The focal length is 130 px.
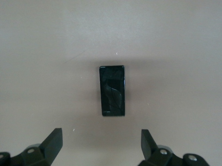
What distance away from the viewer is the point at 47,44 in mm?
368

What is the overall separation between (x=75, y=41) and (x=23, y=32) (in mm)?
141

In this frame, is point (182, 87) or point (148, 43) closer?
point (148, 43)

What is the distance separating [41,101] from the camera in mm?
414

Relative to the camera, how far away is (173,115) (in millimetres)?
421

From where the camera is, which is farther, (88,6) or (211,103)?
(211,103)

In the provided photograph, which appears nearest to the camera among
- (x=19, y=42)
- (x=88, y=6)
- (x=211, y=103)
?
(x=88, y=6)

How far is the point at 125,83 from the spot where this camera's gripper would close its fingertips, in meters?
0.245

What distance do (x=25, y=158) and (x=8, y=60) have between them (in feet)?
1.266

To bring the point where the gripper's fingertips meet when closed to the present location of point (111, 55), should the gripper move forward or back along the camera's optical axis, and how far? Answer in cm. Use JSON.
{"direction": "forward", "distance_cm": 21.1}

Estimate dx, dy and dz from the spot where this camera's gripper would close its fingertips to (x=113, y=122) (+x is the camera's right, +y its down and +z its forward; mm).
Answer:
(16, 66, 267)

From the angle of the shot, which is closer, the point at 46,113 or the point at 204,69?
the point at 204,69

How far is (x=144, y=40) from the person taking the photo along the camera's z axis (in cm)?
36.3

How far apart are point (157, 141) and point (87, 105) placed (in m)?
0.261

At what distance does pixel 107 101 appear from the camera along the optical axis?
0.402 meters

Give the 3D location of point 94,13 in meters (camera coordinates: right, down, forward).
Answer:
(-0.044, -0.183, 0.346)

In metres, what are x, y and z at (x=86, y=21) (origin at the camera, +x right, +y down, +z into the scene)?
(-0.068, -0.164, 0.351)

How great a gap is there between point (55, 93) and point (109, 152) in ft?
0.893

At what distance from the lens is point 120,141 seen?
45.0 centimetres

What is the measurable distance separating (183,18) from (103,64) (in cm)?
24.4

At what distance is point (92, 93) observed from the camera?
0.406 m

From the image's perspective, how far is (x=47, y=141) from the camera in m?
0.121

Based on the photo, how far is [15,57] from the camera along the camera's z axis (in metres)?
0.379

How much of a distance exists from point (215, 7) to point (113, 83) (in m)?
0.328

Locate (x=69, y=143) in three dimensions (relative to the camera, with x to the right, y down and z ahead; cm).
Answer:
(-14.5, 20.5, 45.4)

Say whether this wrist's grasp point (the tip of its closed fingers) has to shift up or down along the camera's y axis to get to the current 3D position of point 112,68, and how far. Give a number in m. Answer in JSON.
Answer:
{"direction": "up", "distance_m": 0.102}

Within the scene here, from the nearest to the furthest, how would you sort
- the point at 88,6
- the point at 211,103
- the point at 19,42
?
the point at 88,6 → the point at 19,42 → the point at 211,103
